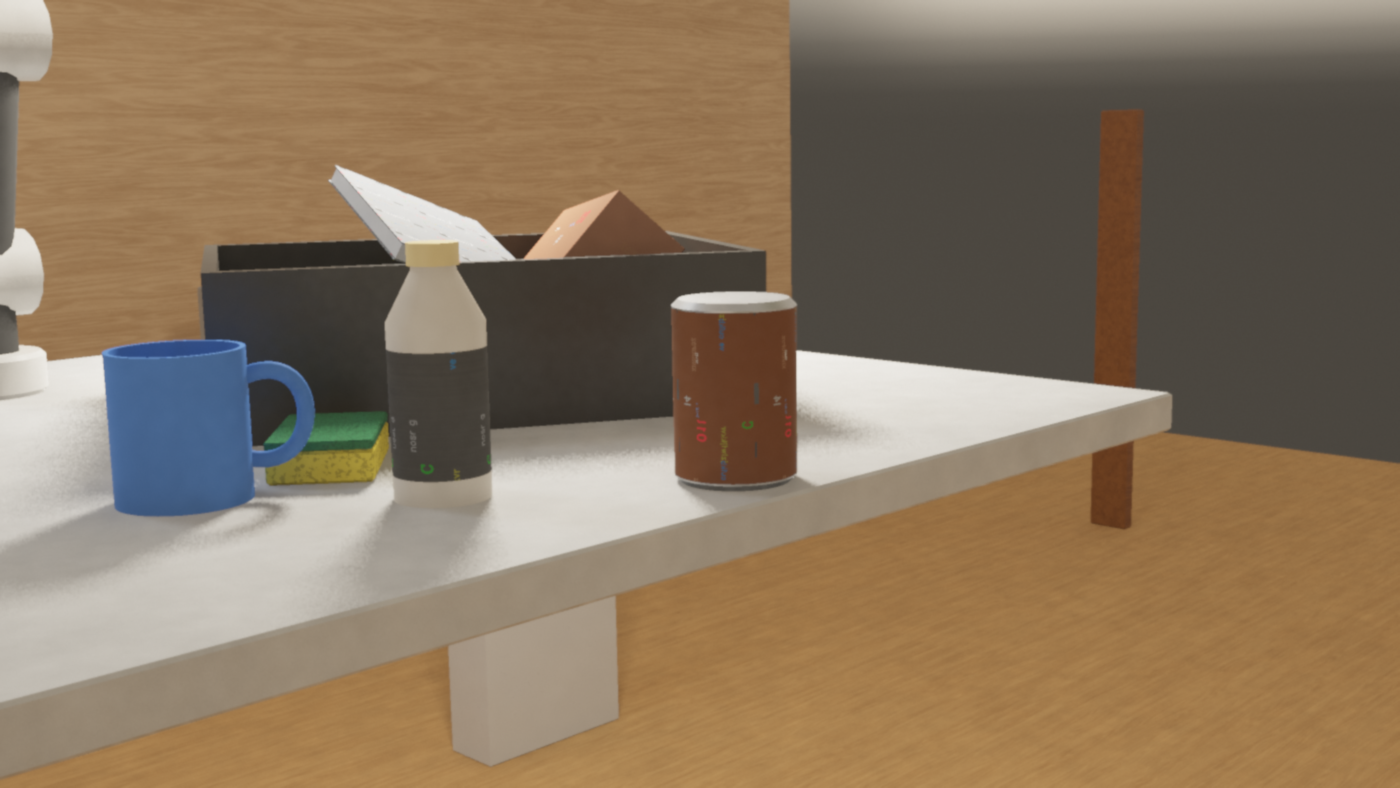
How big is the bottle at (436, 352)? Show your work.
Physical span ≈ 15.0 cm
Edge pixels: (431, 240), (444, 507)
Span in pixels = √((444 − 431)² + (507 − 240)²) = 267 px
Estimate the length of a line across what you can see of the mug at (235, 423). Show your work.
Physical span ≈ 11.3 cm
Edge pixels: (108, 433), (313, 417)
Span in pixels = √((313 − 108)² + (433 − 417)²) = 206 px
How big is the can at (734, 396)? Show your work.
Physical span ≈ 11.5 cm
Edge pixels: (734, 292), (734, 491)
Span in pixels = 491 − 292 = 199 px
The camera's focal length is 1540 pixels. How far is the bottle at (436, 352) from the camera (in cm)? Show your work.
Depth = focal length × physical span ÷ span in pixels = 1540 × 15.0 ÷ 267 = 86.5 cm
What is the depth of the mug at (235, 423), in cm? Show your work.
Depth = focal length × physical span ÷ span in pixels = 1540 × 11.3 ÷ 206 = 84.5 cm
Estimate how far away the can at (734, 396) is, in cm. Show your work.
Depth = focal length × physical span ÷ span in pixels = 1540 × 11.5 ÷ 199 = 89.0 cm
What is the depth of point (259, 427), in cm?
105.7
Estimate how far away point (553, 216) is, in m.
5.296
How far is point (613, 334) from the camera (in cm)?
112.1
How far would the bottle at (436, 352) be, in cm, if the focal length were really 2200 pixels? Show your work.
Depth = focal length × physical span ÷ span in pixels = 2200 × 15.0 ÷ 267 = 123.6 cm
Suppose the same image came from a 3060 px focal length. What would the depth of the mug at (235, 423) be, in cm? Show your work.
Depth = focal length × physical span ÷ span in pixels = 3060 × 11.3 ÷ 206 = 167.9 cm
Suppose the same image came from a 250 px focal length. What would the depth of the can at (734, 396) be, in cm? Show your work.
Depth = focal length × physical span ÷ span in pixels = 250 × 11.5 ÷ 199 = 14.4 cm
